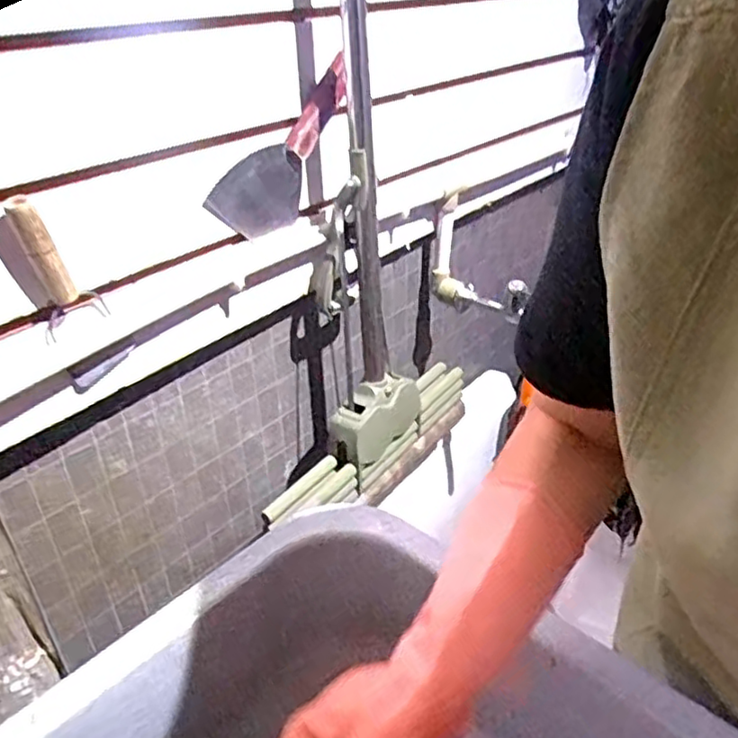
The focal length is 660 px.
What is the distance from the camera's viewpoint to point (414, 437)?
0.903m

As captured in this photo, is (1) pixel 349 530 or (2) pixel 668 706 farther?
(1) pixel 349 530

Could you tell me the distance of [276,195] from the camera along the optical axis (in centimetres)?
68.9

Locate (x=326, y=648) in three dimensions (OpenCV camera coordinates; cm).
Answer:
(-4.0, 26.0, 61.7)

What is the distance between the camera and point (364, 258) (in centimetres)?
74.2

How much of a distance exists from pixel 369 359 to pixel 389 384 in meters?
0.041

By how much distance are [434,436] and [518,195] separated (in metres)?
0.488

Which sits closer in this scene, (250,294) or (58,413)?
(58,413)

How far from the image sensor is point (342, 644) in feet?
2.052

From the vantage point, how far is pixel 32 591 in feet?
2.080

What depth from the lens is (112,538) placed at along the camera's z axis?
0.683m

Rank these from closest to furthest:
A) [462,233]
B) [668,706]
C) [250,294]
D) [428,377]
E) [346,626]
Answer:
[668,706] → [346,626] → [250,294] → [428,377] → [462,233]

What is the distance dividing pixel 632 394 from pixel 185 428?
0.527m

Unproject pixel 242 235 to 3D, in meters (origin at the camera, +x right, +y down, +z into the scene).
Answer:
(-0.128, -0.135, 0.670)

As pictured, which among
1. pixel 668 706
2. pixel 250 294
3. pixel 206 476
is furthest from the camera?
pixel 206 476

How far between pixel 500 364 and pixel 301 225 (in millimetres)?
653

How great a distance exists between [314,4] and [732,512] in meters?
0.601

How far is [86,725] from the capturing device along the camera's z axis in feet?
1.495

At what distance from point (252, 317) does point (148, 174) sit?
178mm

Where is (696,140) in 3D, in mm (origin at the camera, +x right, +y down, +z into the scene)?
(121, -84, 245)

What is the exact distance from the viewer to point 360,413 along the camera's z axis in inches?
30.94

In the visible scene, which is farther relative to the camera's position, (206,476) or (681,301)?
(206,476)

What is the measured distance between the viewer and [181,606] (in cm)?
51.8
